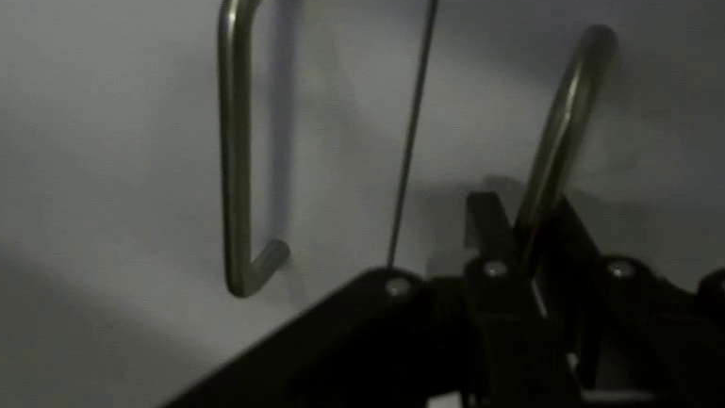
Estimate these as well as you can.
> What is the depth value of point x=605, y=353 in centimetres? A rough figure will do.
12 cm
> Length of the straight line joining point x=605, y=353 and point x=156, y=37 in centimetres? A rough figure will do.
16 cm
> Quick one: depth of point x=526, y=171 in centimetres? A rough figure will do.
18 cm
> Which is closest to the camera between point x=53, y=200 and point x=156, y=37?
point x=156, y=37
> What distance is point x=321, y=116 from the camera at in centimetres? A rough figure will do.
20 cm
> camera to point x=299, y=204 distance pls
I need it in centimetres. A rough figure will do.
23 cm
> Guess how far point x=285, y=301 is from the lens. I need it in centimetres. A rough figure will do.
26 cm
